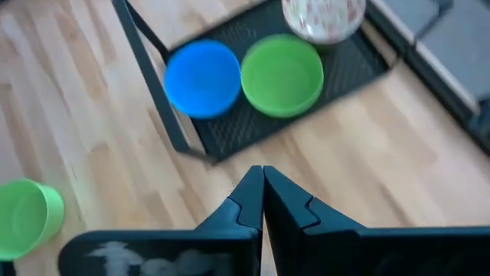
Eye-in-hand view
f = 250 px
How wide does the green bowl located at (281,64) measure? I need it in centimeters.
12cm

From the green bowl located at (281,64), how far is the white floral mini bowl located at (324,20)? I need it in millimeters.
104mm

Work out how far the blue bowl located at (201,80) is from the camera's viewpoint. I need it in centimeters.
42cm

